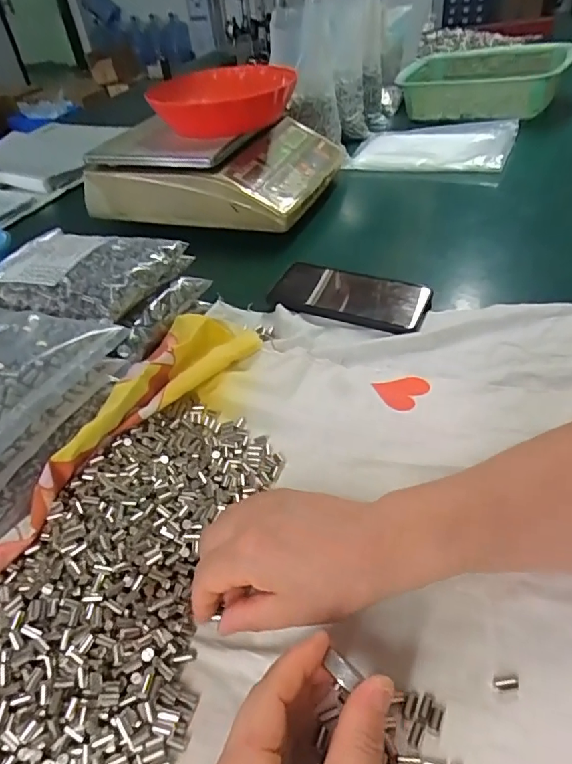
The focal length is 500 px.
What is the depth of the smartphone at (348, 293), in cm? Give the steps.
Edge pixels: (276, 283), (426, 313)
Real size across the line of sight ≈ 16.2 cm
Size in the image = √((426 − 276)² + (313 − 283)²) = 153 px
Depth = focal length × real size ÷ size in the image = 500 × 16.2 ÷ 153 = 52.9 cm
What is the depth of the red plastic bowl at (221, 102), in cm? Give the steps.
Edge pixels: (145, 97), (297, 79)
Real size across the line of sight ≈ 21.9 cm
Size in the image = √((297 − 145)² + (97 − 79)²) = 153 px
Depth = focal length × real size ÷ size in the image = 500 × 21.9 ÷ 153 = 71.6 cm
